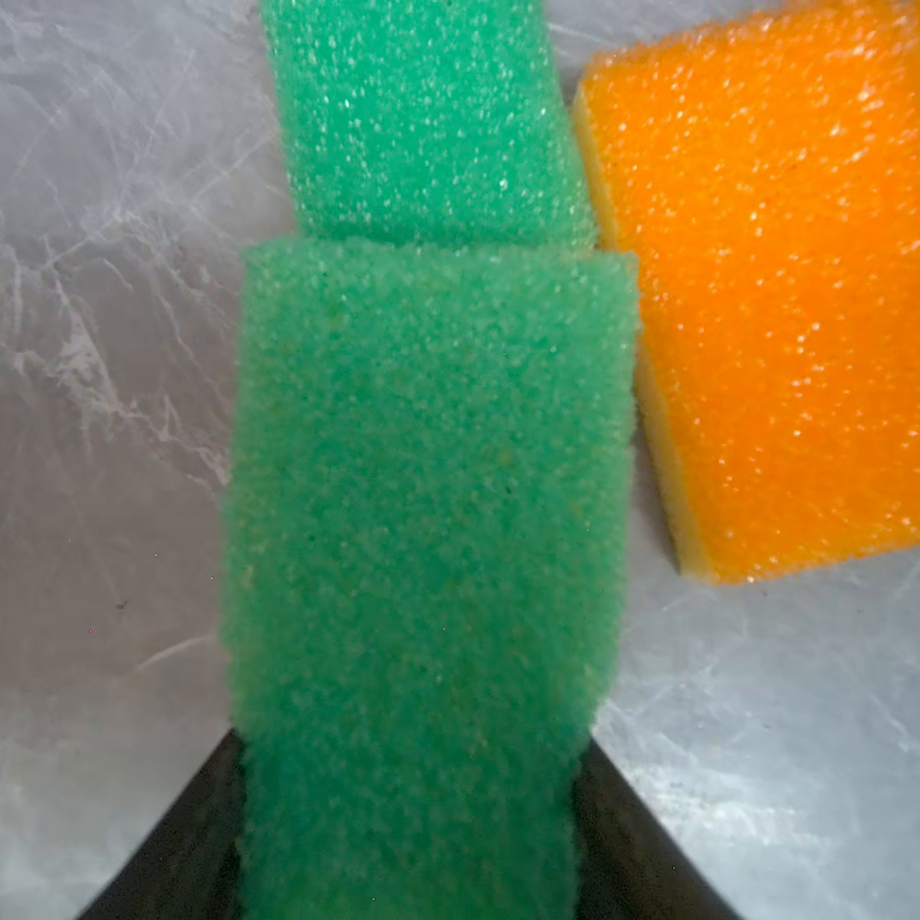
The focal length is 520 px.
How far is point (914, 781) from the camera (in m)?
0.12
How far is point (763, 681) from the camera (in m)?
0.12
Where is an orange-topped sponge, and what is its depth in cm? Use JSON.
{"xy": [842, 410], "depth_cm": 10.5}
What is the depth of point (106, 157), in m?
0.15
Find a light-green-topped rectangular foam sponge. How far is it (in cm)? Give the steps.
Pixel: (428, 136)
Endpoints: (281, 123), (570, 123)
Apparent size = 570 - 281 = 289 px
Physical size ≈ 6.9 cm
Distance from the camera = focal length * physical size / apparent size = 520 * 6.9 / 289 = 12.4 cm
